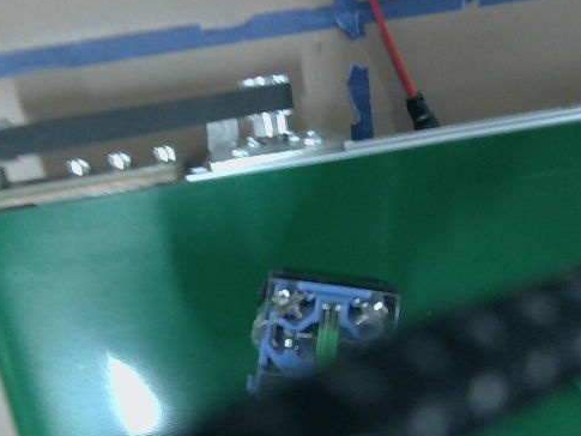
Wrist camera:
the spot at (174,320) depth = 189 mm
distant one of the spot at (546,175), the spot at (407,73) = the spot at (407,73)
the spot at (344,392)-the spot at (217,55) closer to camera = the spot at (344,392)
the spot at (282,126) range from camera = 206 mm
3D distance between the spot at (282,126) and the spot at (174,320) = 80 mm
